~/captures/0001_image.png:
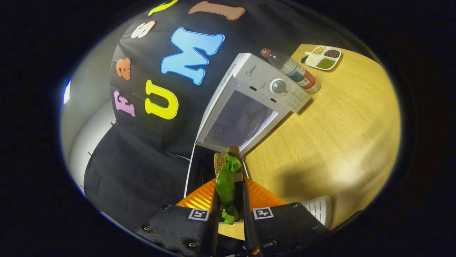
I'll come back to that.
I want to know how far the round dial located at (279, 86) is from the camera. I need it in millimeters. 246 mm
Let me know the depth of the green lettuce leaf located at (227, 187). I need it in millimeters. 101 mm
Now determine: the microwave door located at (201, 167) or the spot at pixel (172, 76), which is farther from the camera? The spot at pixel (172, 76)
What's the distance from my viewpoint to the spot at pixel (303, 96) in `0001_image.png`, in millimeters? 268 mm
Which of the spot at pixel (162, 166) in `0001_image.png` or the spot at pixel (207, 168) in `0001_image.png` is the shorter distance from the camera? The spot at pixel (207, 168) in `0001_image.png`
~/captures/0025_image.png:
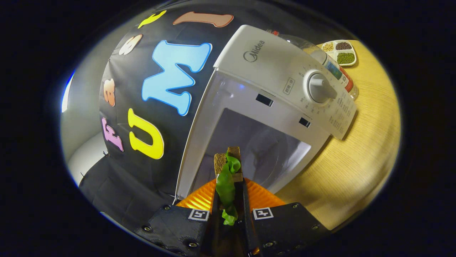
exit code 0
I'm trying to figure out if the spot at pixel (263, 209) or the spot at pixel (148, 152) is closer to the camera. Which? The spot at pixel (263, 209)
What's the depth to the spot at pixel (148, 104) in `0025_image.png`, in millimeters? 457 mm
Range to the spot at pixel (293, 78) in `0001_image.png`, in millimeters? 248 mm
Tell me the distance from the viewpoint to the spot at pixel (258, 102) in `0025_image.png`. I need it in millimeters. 134 mm
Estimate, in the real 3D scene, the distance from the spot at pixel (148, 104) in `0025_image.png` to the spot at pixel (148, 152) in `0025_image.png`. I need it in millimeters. 343 mm
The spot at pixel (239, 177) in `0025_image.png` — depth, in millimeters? 127 mm
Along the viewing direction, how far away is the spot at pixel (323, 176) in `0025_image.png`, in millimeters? 148 mm
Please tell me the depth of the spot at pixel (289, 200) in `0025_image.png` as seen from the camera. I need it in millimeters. 195 mm
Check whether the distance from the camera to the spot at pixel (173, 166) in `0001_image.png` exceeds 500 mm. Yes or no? Yes
